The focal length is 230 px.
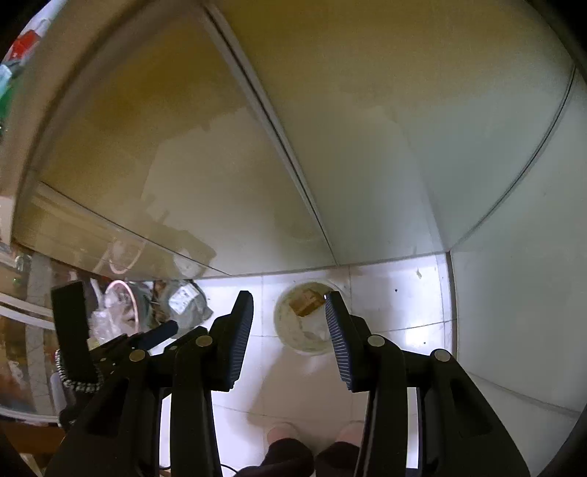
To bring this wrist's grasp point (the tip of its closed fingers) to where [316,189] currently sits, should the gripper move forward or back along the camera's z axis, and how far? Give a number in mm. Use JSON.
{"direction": "forward", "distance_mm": 106}

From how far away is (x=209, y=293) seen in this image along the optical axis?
792mm

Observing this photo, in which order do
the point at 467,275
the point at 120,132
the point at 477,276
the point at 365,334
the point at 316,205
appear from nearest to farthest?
the point at 365,334, the point at 120,132, the point at 316,205, the point at 477,276, the point at 467,275

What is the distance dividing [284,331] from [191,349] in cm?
51.1

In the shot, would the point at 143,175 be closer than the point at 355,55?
No

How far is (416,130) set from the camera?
5.62 inches

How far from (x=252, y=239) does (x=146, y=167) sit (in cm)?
22.9

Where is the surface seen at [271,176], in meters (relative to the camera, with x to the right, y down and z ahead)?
(-0.016, -0.063, 0.210)

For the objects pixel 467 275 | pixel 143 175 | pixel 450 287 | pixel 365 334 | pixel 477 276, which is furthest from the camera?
pixel 450 287

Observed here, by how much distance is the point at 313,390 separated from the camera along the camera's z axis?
575 mm

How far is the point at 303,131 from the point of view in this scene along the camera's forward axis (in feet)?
0.506

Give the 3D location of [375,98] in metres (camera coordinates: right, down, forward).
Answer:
(0.059, -0.096, 0.120)

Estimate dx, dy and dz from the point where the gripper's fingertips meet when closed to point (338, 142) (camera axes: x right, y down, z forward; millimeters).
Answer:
(40, -116, 36)

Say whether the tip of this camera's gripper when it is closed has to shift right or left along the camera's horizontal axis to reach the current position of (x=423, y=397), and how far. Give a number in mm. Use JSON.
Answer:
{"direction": "right", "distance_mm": 48}

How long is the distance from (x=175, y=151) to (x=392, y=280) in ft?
2.080

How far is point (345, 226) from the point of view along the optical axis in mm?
338

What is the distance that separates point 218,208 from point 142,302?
78.6 cm

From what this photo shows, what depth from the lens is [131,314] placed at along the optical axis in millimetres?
725

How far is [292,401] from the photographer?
0.580 metres

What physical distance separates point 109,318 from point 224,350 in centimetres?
106.5

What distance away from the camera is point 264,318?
0.701 m

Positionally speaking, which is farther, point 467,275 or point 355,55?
point 467,275

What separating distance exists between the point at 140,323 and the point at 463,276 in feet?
3.540

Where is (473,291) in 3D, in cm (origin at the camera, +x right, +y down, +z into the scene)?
(43.1, 11.3, 38.0)

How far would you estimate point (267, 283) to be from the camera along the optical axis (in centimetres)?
73.6

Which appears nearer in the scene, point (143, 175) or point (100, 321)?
point (143, 175)

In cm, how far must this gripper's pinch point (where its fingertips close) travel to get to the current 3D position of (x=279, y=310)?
42.8
